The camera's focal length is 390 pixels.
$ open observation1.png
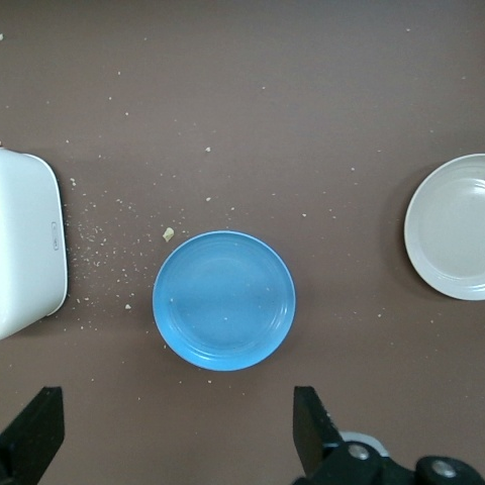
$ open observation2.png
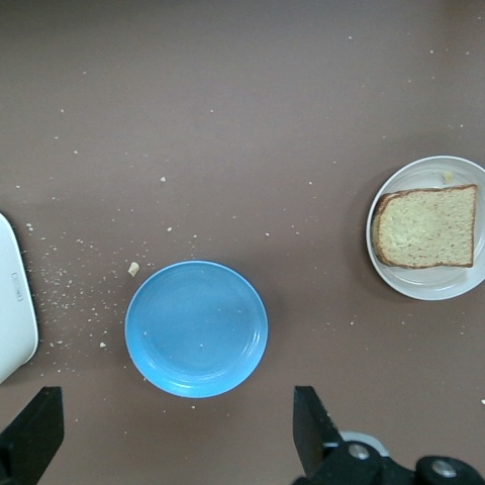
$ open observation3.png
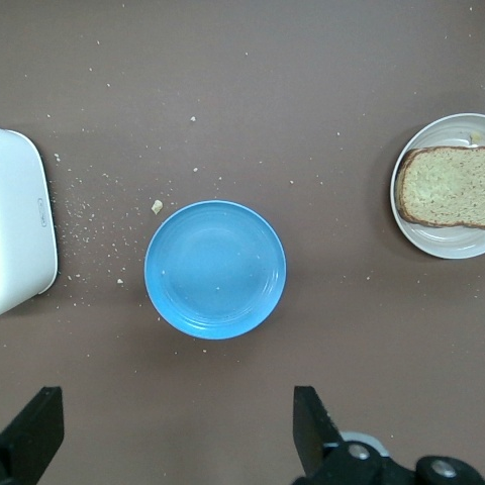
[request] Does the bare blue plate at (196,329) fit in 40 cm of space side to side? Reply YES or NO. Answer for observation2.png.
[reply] YES
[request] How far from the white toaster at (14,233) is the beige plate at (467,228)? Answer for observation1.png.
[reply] 57.8 cm
